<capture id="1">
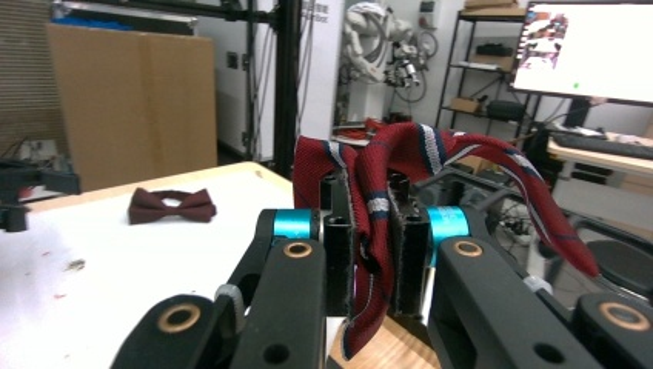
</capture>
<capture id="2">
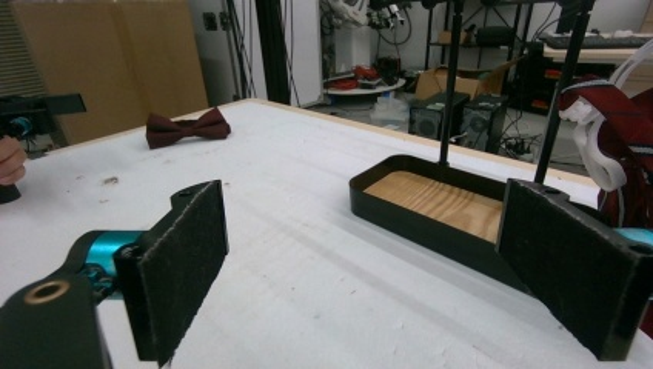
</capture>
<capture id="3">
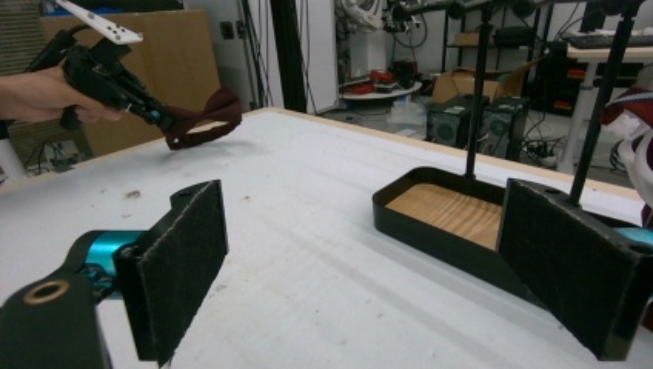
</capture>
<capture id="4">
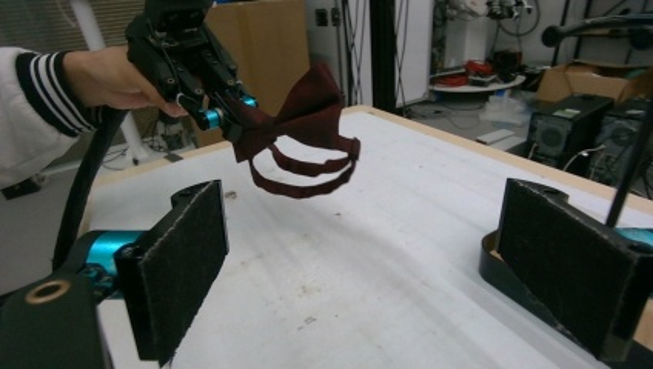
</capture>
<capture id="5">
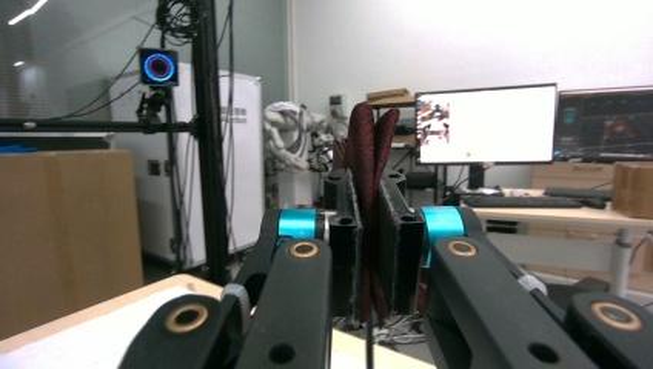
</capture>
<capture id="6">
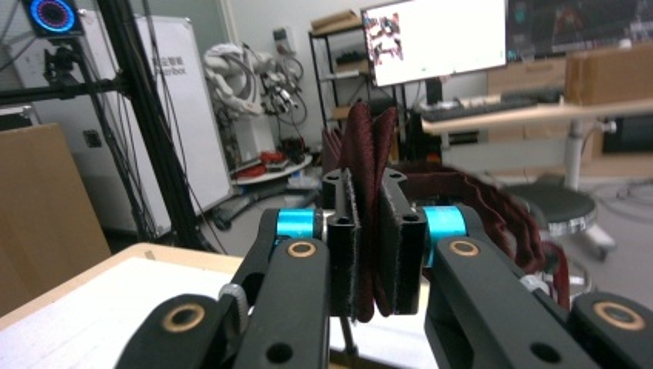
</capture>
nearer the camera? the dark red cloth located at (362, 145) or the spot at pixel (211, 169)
the dark red cloth located at (362, 145)

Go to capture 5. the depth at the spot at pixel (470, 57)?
approximately 2.67 m

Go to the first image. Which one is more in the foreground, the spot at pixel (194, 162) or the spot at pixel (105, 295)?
the spot at pixel (105, 295)

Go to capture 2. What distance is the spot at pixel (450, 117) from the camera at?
approximately 0.32 m

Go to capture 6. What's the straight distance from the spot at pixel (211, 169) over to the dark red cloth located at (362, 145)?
approximately 2.50 m

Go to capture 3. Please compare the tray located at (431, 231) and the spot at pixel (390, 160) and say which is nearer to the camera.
the tray located at (431, 231)

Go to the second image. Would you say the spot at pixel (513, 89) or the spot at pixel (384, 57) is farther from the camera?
the spot at pixel (384, 57)

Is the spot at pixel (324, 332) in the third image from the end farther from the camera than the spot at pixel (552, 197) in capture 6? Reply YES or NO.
NO

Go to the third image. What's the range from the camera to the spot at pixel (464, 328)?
approximately 0.22 m

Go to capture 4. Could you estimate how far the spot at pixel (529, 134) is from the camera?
approximately 1.49 m

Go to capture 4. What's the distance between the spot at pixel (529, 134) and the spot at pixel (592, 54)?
approximately 1.66 m

